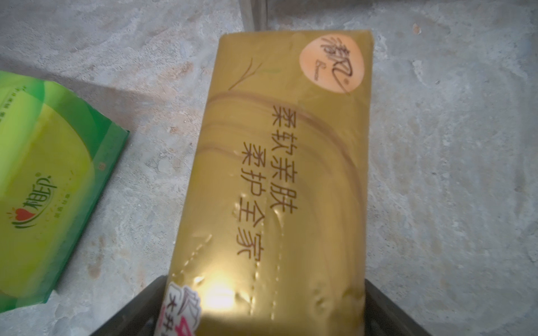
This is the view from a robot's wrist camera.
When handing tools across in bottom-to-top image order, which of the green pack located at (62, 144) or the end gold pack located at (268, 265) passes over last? the green pack
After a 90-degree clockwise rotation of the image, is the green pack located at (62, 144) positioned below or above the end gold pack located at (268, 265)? above
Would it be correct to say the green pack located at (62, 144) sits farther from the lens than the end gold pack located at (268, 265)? yes
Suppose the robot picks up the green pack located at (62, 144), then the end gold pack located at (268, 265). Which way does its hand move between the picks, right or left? right
